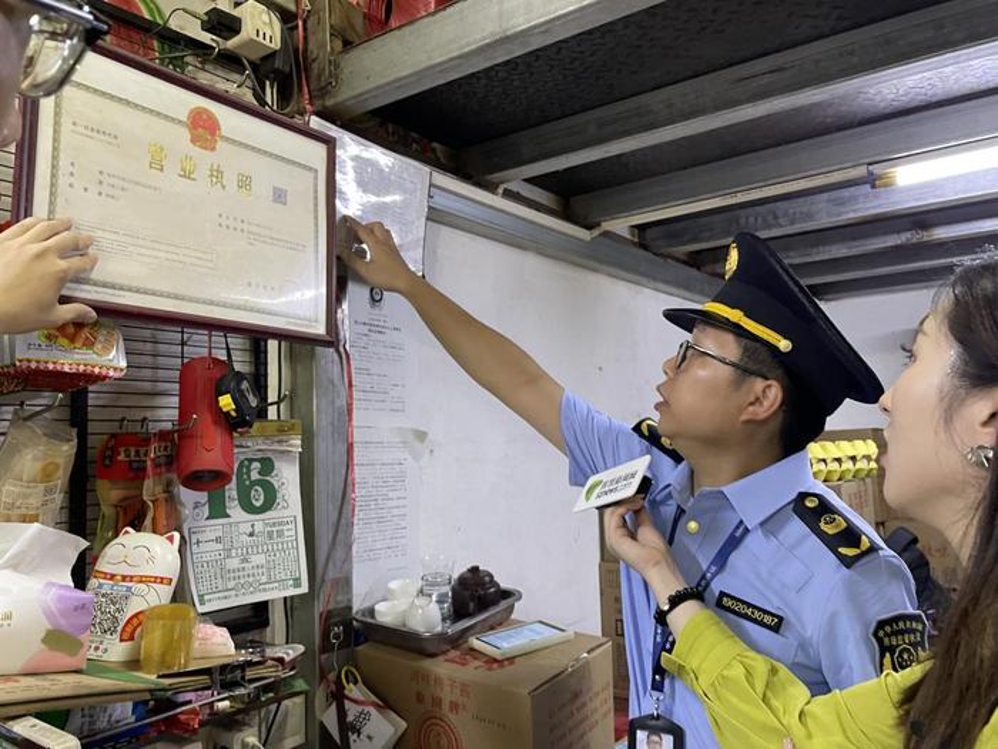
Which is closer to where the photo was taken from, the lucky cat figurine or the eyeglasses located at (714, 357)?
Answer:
The lucky cat figurine
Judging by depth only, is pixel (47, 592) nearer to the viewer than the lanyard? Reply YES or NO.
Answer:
YES
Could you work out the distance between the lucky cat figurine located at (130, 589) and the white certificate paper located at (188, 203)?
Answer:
51 cm
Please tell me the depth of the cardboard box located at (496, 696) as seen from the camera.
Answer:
142 cm
